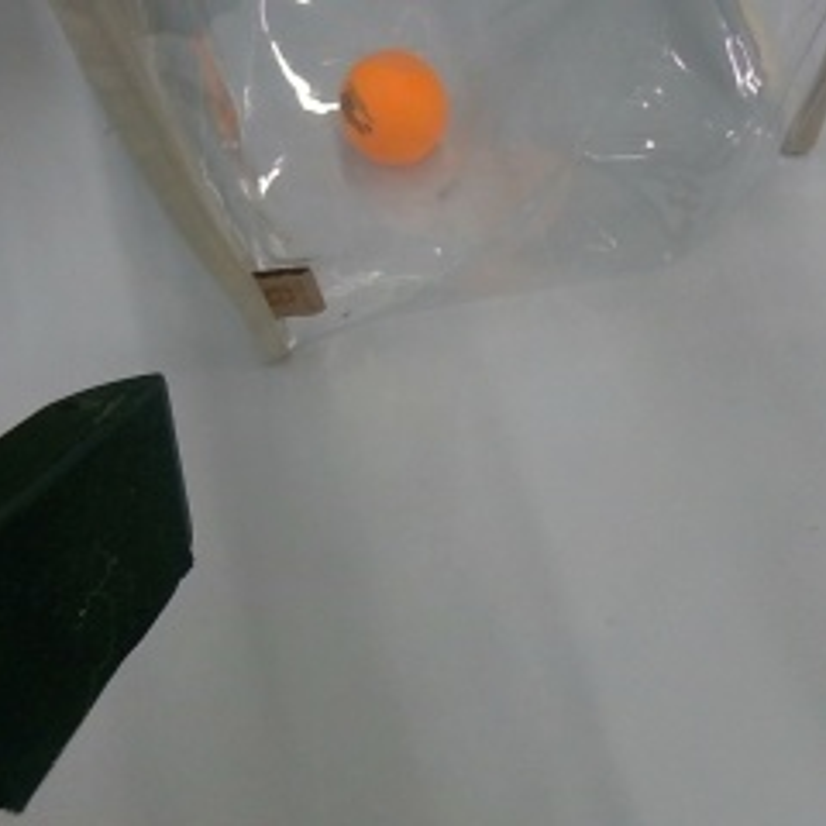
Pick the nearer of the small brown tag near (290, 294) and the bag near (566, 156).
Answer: Closer: the small brown tag
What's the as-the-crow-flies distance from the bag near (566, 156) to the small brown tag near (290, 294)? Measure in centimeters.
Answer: Straight line: 12.8 centimeters.
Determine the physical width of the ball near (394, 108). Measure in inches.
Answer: My estimate is 1.7 inches.
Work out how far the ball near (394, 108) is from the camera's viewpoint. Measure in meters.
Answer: Depth: 0.280 meters.
